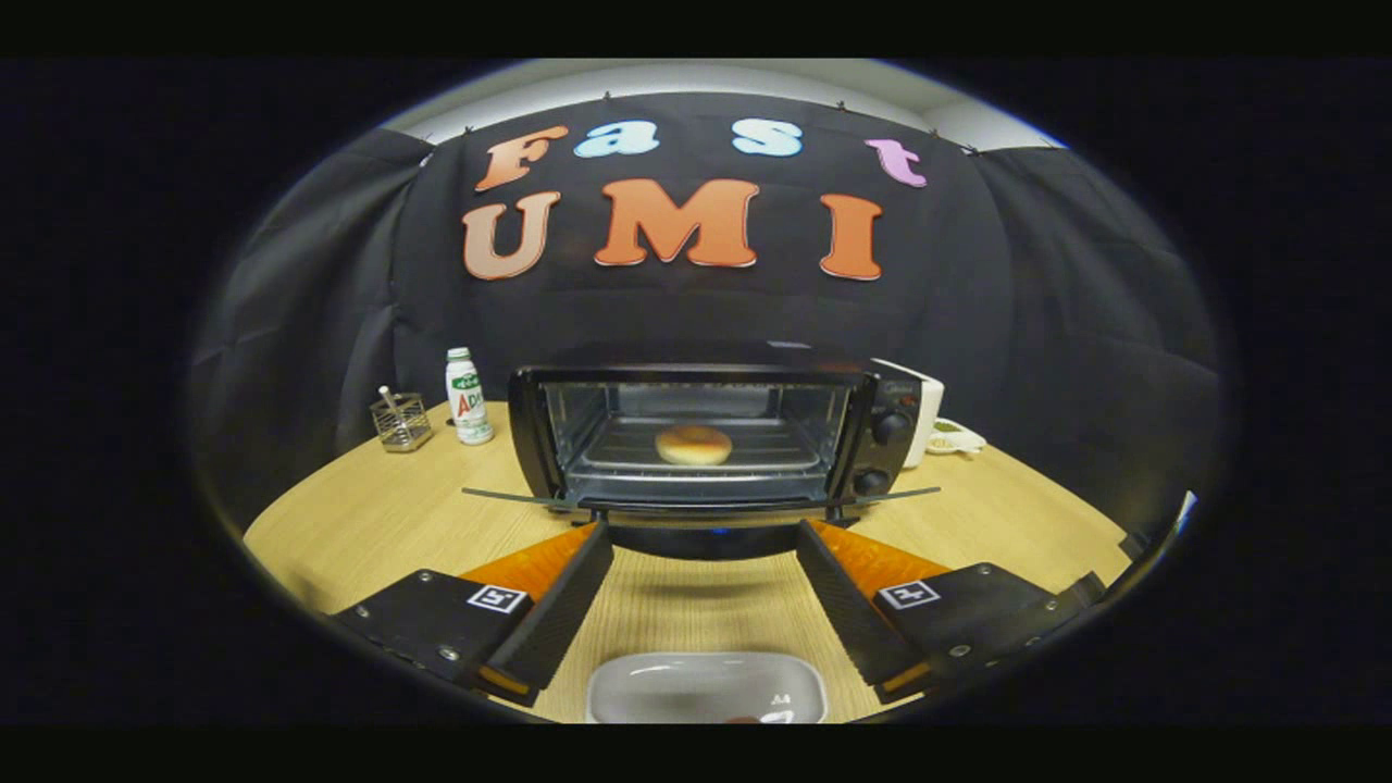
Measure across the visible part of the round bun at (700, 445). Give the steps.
Physical span ≈ 7.8 cm
Opposite edges: (656, 445), (732, 445)
Apparent span = 732 - 656 = 76 px
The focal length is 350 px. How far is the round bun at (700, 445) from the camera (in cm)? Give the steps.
Distance = focal length × physical span / apparent span = 350 × 7.8 / 76 = 35.9 cm
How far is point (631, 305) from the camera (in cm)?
82.8
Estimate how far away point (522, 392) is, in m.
0.267
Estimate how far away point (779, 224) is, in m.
0.757
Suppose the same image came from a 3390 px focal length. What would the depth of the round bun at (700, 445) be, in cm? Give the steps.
Distance = focal length × physical span / apparent span = 3390 × 7.8 / 76 = 347.9 cm
